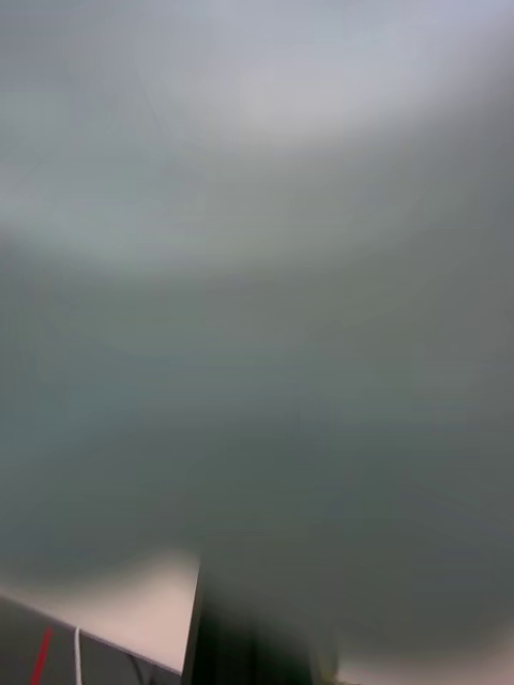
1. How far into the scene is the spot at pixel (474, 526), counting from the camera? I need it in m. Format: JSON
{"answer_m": 0.329}
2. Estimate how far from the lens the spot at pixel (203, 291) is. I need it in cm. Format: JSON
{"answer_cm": 38.8}
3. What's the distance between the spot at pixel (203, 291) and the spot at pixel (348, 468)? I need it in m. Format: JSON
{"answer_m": 0.201}
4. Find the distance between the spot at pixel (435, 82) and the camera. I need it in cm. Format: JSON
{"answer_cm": 37.1}
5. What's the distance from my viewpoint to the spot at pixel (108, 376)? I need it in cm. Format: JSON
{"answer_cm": 40.1}
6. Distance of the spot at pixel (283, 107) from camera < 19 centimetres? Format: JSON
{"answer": false}
